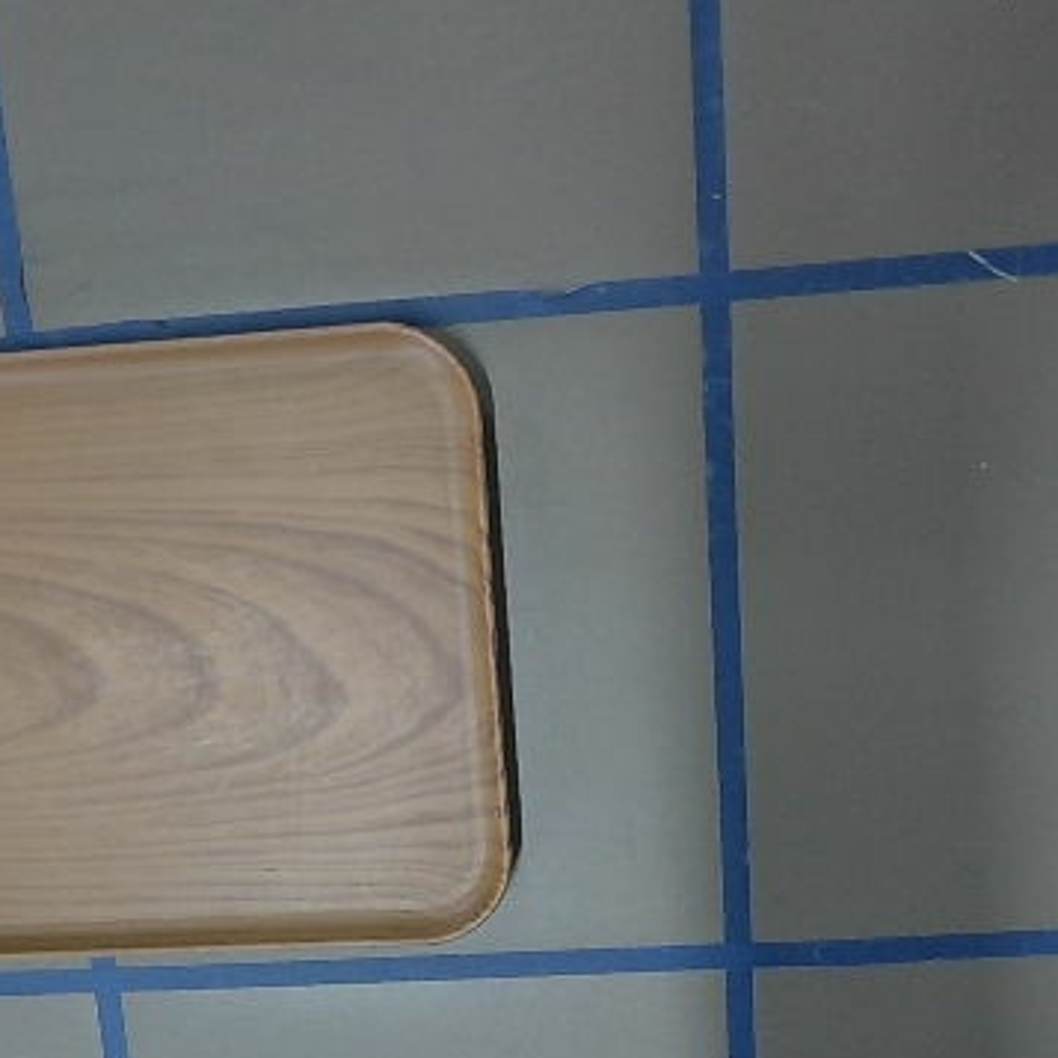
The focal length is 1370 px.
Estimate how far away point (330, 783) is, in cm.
51.2
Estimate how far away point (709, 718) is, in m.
0.496
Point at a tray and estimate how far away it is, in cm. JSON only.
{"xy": [75, 647], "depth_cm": 51.0}
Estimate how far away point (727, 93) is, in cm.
45.3
